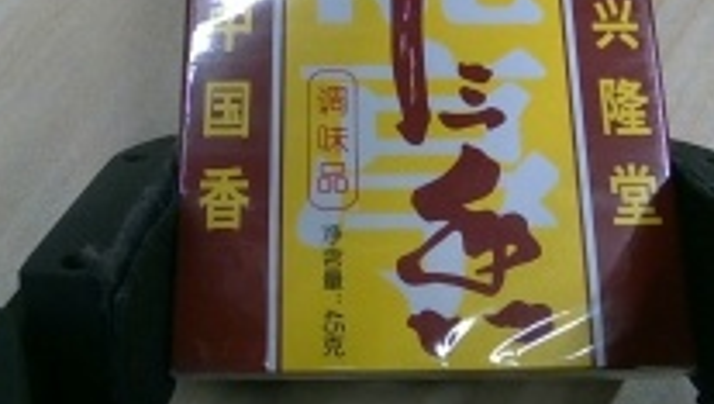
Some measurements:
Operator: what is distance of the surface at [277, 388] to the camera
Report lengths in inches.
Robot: 4.2 inches from the camera.
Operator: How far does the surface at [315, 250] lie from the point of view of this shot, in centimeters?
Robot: About 7.8 centimeters.
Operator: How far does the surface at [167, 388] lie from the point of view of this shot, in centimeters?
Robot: About 8.2 centimeters.
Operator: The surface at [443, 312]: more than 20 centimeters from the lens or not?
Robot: No
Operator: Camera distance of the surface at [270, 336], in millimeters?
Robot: Depth: 77 millimeters.
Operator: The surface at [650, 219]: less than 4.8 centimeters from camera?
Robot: No
